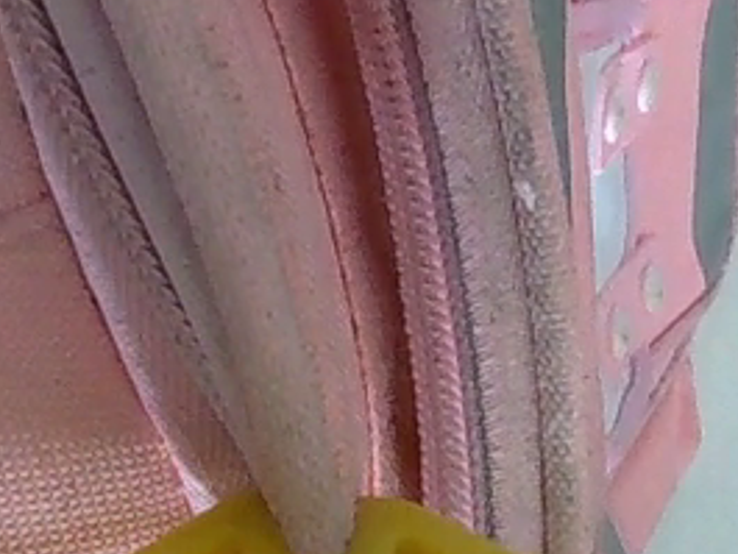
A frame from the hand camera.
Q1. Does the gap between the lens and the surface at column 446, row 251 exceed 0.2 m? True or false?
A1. false

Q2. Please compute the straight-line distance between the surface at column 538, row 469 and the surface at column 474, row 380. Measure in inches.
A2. My estimate is 0.4 in.

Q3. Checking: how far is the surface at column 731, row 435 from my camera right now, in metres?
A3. That's 0.601 m.

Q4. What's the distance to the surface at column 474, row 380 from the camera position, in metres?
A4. The surface at column 474, row 380 sits about 0.098 m away.

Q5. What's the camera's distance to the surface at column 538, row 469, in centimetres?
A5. Looks like 10.2 cm.

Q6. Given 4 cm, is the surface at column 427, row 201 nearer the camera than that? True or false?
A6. false

